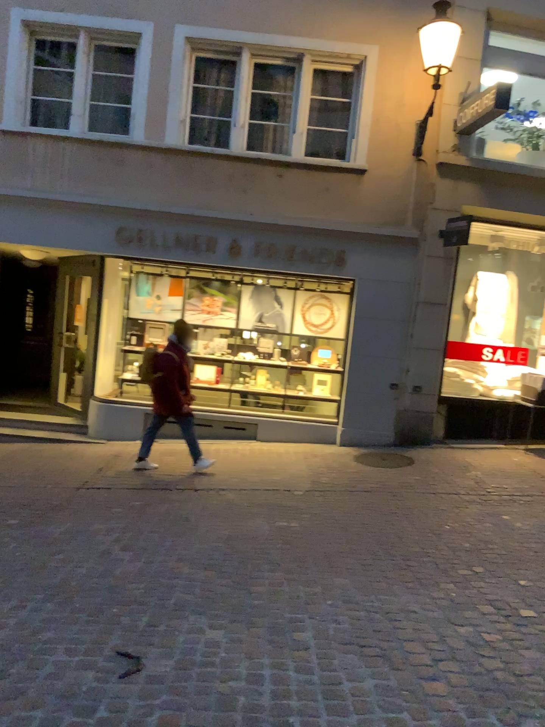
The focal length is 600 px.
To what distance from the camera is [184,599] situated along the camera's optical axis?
3.30 m

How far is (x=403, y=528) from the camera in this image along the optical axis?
4723 millimetres

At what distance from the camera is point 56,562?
3.81 m

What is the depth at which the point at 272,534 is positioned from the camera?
4547 mm

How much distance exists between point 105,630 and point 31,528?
1905 mm

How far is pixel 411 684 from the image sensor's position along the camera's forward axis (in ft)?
8.28

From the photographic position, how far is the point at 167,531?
14.8 feet

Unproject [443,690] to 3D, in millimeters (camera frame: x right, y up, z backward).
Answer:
(705, -1375, -2484)

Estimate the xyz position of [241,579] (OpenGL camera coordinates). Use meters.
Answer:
(-0.18, -1.34, -3.63)

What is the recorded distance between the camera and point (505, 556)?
4.12 meters

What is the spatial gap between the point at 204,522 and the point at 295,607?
1.69m

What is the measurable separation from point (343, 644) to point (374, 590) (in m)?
0.71

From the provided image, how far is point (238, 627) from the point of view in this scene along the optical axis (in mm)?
2975

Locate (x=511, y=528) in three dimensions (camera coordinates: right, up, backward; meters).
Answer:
(1.90, -1.37, -4.78)

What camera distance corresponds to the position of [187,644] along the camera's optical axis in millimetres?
2791
